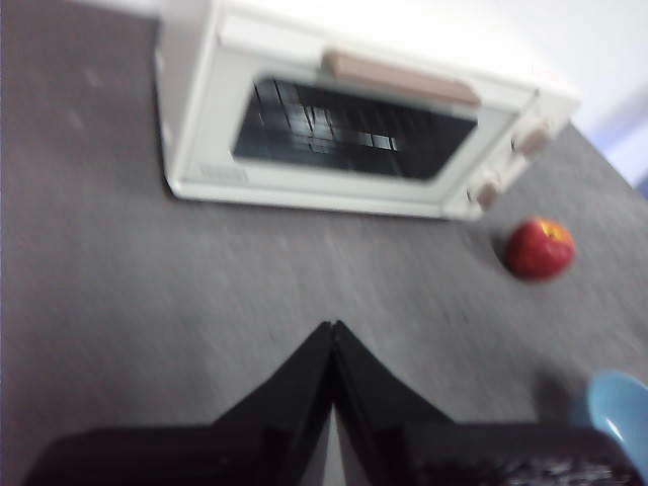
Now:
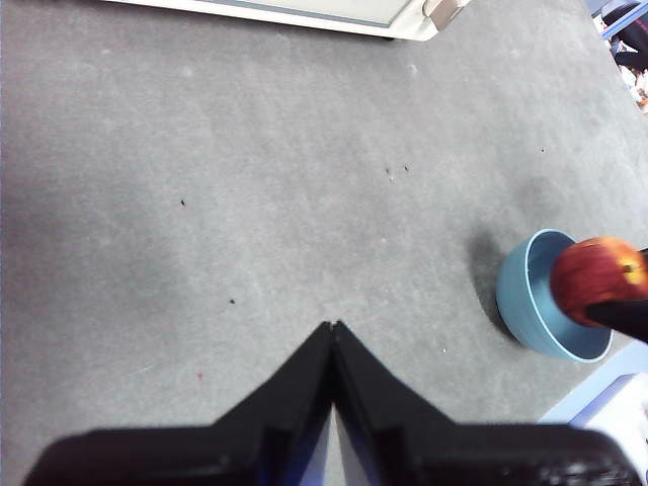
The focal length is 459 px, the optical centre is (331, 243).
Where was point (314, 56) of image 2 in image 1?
[380, 232]
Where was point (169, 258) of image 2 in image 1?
hidden
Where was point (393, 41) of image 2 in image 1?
[449, 222]
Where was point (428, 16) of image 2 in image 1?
[474, 201]
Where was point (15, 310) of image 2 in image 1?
[146, 411]
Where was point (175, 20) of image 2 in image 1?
[277, 211]
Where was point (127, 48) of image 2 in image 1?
[243, 230]
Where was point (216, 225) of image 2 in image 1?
hidden
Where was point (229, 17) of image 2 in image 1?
[316, 208]
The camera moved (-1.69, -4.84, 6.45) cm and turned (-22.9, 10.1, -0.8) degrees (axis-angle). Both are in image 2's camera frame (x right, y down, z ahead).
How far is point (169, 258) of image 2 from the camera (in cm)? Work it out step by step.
In image 1: hidden, so can't triangulate
Depth ≈ 29.0 cm
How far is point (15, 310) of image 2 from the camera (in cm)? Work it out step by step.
In image 1: (146, 411)
Lens distortion: small
Without the rotation = (146, 411) rotated by (22.9, -10.1, 0.8) degrees = (57, 223)
Shift in y = 223 - 310 = -87 px
Pixels from centre = 223 - 243 = -20 px
Depth = (focal length · move down - pixels from centre · move ahead) / shift = (459 · (-4.84) - (-20) · 6.45) / (-87) = (-2221.56 - (-129)) / (-87) = -2092.56 / (-87) = 24.1 cm
